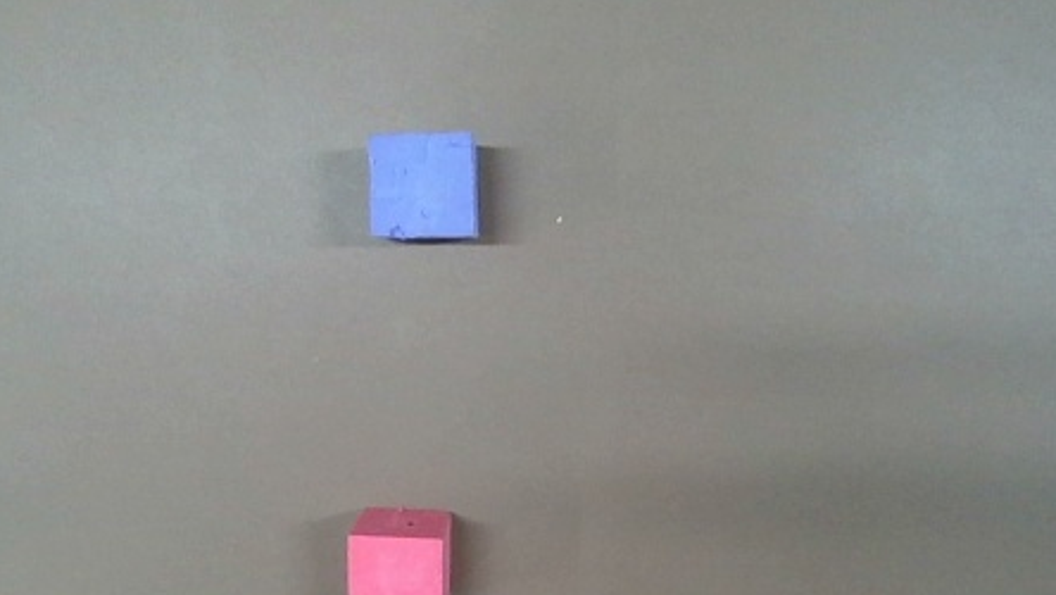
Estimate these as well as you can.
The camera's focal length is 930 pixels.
How wide must the gripper open to fit around the purple-blue cube located at (422,184)? Use inches.

2.5

Please estimate how far the pinkish-red cube located at (398,565) lies from the purple-blue cube located at (422,184). Use inches.

9.2

